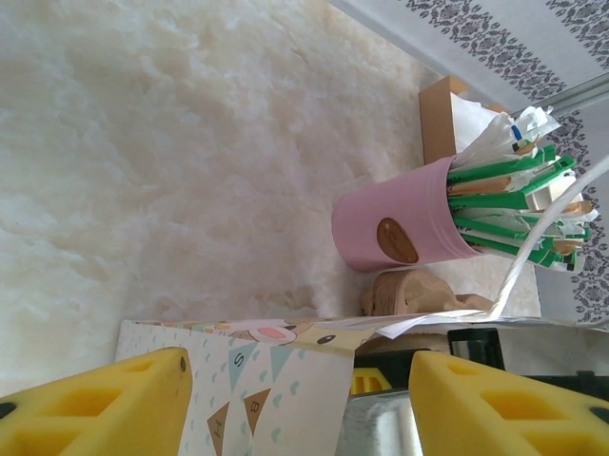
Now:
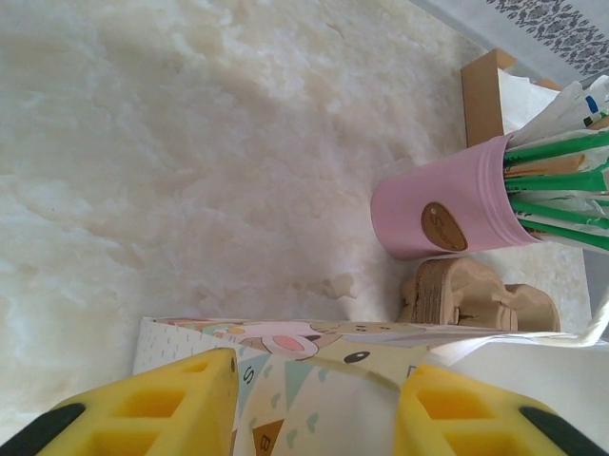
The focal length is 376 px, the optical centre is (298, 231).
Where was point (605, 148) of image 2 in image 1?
[527, 171]
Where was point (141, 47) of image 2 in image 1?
[109, 67]
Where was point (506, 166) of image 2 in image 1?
[449, 185]
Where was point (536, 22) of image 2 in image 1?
[486, 52]
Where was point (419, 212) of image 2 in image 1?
[374, 227]
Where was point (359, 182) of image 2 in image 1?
[320, 198]
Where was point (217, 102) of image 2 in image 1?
[183, 121]
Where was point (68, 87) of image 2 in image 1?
[34, 105]
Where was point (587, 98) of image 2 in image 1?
[512, 127]
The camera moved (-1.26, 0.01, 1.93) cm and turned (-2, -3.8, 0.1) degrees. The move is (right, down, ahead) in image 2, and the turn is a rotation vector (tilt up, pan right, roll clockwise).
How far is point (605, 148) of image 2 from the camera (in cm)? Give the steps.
Same point in image 1: (527, 171)
Lens distortion: small
With the camera's turn undone = (527, 171) rotated by (2, 3.8, -0.1) degrees = (564, 154)
Parallax in x = 564 - 605 = -41 px
Pixels from centre = 564 - 298 = 266 px
Depth = (focal length × move right - pixels from centre × move ahead) / parallax = (376 × (-1.26) - 266 × 1.93) / (-41) = (-473.76 - 513.38) / (-41) = -987.14 / (-41) = 24.1 cm
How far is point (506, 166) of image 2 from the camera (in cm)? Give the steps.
Same point in image 1: (449, 185)
Lens distortion: small
With the camera's turn undone = (449, 185) rotated by (2, 3.8, -0.1) degrees = (480, 170)
Parallax in x = 480 - 506 = -26 px
Pixels from centre = 480 - 298 = 182 px
Depth = (focal length × move right - pixels from centre × move ahead) / parallax = (376 × (-1.26) - 182 × 1.93) / (-26) = (-473.76 - 351.26) / (-26) = -825.02 / (-26) = 31.7 cm
